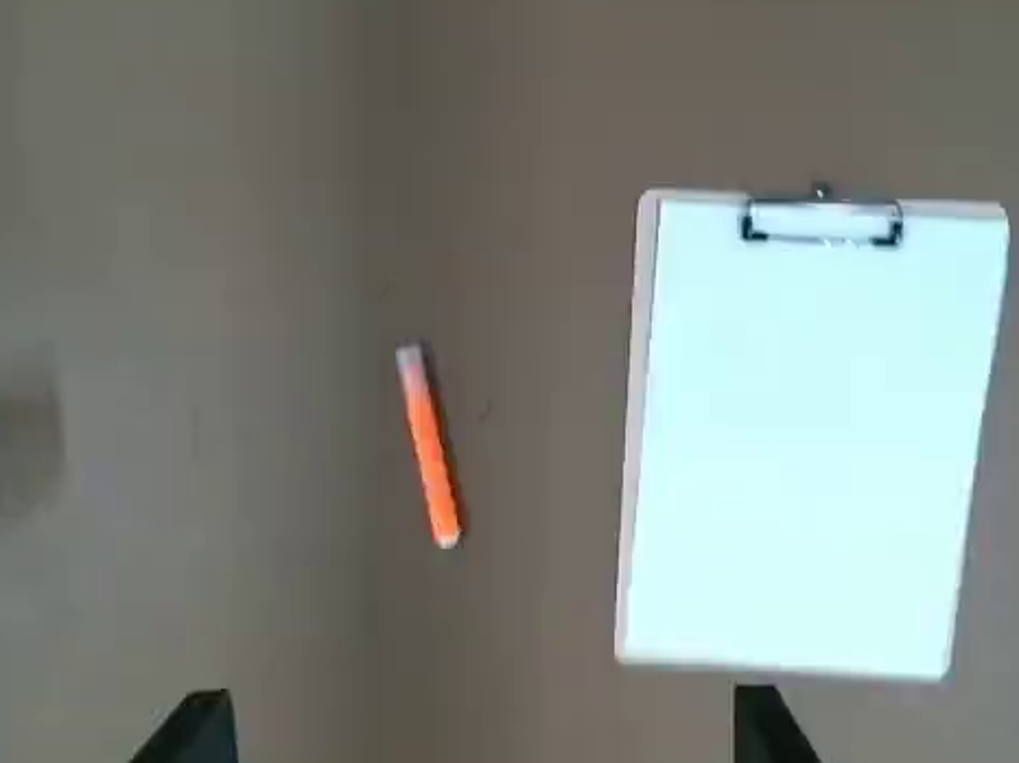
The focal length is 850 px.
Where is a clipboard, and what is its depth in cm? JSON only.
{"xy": [814, 335], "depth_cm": 52.7}
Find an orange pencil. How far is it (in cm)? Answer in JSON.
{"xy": [420, 412], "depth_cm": 54.5}
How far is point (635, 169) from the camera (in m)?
0.52
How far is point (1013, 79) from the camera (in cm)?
49.7
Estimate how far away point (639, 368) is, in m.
0.54
